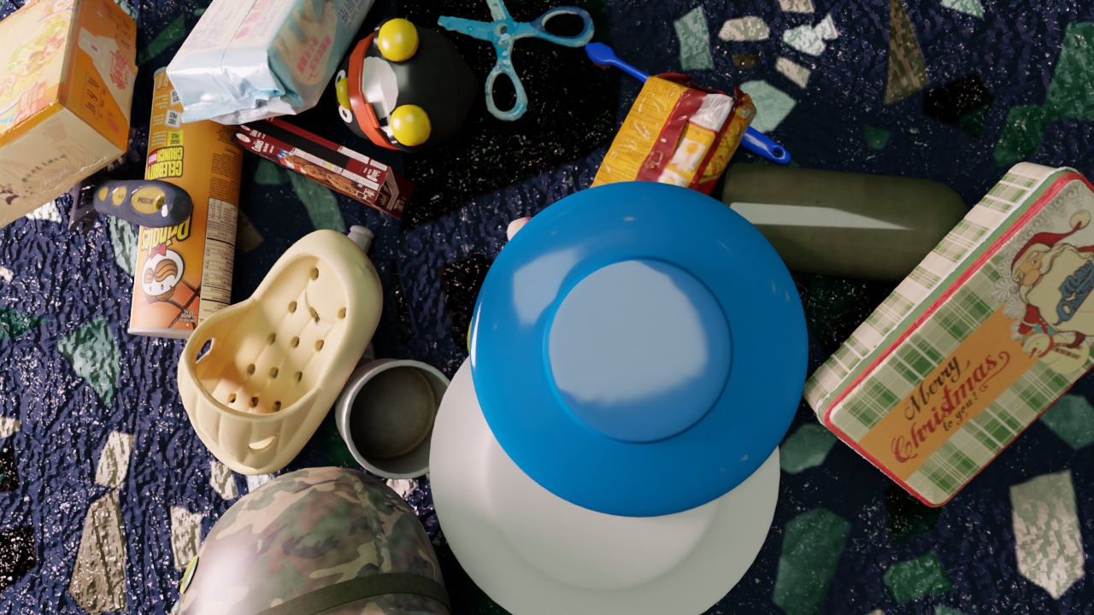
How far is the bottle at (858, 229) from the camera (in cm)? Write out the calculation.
Opposite edges: (721, 194), (964, 216)
True span parallel to the image plane ≈ 16.6 cm
Span in pixels = √((964 - 721)² + (216 - 194)²) = 244 px
Focal length ≈ 780 px
Depth = focal length · true span / span in pixels = 780 · 16.6 / 244 = 53.1 cm
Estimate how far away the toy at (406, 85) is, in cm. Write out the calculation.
Opposite edges: (349, 57), (466, 116)
True span parallel to the image plane ≈ 10.3 cm
Span in pixels = √((466 - 349)² + (116 - 57)²) = 131 px
Depth = focal length · true span / span in pixels = 780 · 10.3 / 131 = 61.3 cm
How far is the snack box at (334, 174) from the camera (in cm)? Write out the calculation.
Opposite edges: (238, 125), (408, 201)
True span parallel to the image plane ≈ 15.2 cm
Span in pixels = √((408 - 238)² + (201 - 125)²) = 186 px
Depth = focal length · true span / span in pixels = 780 · 15.2 / 186 = 63.7 cm
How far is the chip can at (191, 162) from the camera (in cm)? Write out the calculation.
Opposite edges: (162, 68), (136, 334)
True span parallel to the image plane ≈ 22.2 cm
Span in pixels = √((162 - 136)² + (334 - 68)²) = 267 px
Depth = focal length · true span / span in pixels = 780 · 22.2 / 267 = 64.9 cm
